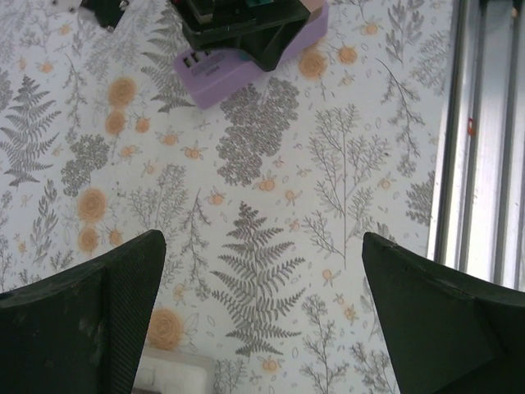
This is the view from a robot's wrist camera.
[request] After turning the image a quarter turn clockwise, would the strip @ (217, 70) sit below or above the metal rail @ (484, 139)?
[reply] above
[request] Viewing this image upside down (turned, not mirrored), which side of the strip @ (217, 70) is the metal rail @ (484, 139) on, right or left?
[reply] left
[request] Compared with panning left, does panning the camera right carry more or less chance of the white block @ (168, 373) blocking the middle of the view?
[reply] less
[request] From the wrist camera's view, on which side of the gripper, left or right, could another object sit while sharing the white block @ (168, 373)'s side?
[reply] left
